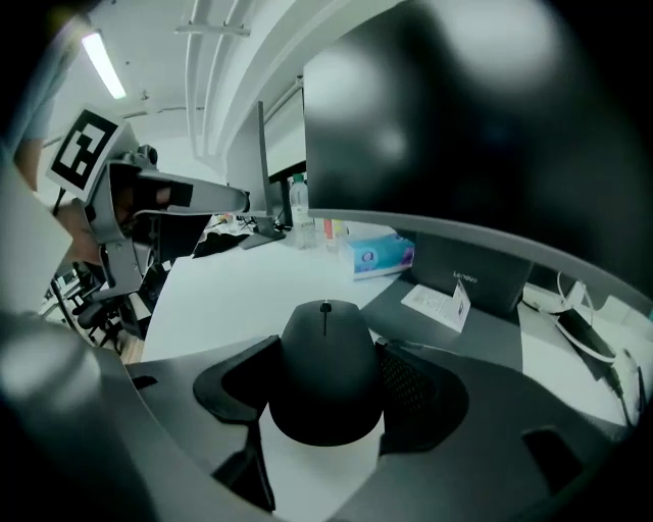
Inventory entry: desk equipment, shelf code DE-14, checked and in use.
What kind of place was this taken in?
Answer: It looks like an office, with white desks, monitors and office chairs.
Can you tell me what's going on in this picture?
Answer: A gripper with dark fingers is around a black computer mouse at a white desk, with a large monitor, a blue box and a folded white card nearby, and someone partly visible at the left.
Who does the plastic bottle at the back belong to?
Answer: The photo doesn't show who owns the bottle, so I can't tell.
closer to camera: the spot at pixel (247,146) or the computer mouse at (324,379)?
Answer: The computer mouse at (324,379) is closer to the camera.
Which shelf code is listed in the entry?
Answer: DE-14
